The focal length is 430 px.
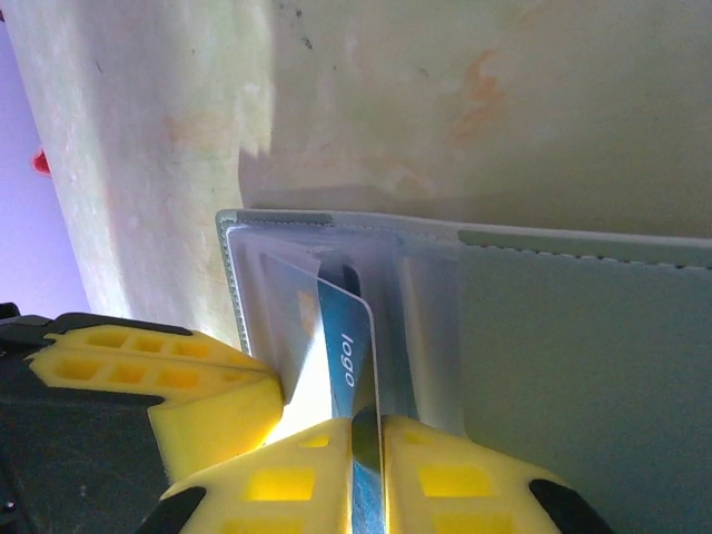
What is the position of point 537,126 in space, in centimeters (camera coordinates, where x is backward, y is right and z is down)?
(-6.8, 2.8, -2.2)

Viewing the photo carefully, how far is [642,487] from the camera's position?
6.3 centimetres

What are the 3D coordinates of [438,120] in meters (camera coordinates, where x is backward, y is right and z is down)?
(-0.081, 0.015, -0.028)

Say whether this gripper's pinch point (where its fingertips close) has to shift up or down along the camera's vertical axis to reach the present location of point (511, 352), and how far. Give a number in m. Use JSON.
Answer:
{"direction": "up", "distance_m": 0.022}

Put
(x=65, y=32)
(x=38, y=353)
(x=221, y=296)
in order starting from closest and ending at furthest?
(x=38, y=353) < (x=221, y=296) < (x=65, y=32)

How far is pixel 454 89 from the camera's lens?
77mm

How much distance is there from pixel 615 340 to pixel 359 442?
5.3 centimetres

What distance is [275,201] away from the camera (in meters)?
0.13

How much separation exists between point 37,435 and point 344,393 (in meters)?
0.07

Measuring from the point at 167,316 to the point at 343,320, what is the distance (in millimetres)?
210

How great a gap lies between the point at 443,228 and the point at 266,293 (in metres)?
0.06

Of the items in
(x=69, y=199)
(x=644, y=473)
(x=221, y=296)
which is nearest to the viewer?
(x=644, y=473)

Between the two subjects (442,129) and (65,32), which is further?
(65,32)

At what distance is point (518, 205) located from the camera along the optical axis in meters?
0.07

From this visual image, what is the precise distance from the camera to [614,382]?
62 millimetres

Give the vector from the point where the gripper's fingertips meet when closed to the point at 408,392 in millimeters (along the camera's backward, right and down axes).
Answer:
(-3, 9, -9)

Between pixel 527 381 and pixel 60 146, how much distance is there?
0.45 metres

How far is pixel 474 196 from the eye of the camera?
79 mm

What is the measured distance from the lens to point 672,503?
0.06 m

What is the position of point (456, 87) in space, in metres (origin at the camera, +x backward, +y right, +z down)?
(-0.076, 0.017, -0.032)

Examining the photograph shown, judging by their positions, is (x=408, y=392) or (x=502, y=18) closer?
(x=502, y=18)

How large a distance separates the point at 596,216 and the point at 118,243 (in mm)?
325

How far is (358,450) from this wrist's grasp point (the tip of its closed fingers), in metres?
0.004

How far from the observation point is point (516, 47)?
0.219 feet

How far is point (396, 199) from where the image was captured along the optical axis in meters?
0.10

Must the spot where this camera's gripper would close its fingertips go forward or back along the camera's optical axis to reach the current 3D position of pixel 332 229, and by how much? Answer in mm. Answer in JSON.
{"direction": "forward", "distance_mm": 18}

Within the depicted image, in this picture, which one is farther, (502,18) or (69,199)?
(69,199)
